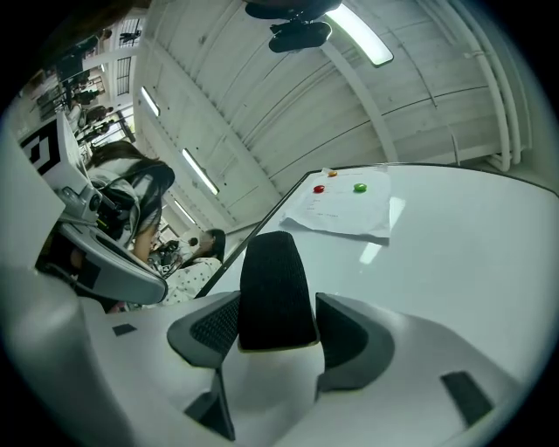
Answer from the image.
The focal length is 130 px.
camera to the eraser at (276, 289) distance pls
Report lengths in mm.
95

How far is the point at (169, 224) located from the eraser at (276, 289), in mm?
6691

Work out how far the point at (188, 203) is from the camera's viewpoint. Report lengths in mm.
4417

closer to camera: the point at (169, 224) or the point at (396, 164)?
point at (396, 164)

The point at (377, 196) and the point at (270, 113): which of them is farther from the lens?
point at (270, 113)

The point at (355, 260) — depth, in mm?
147

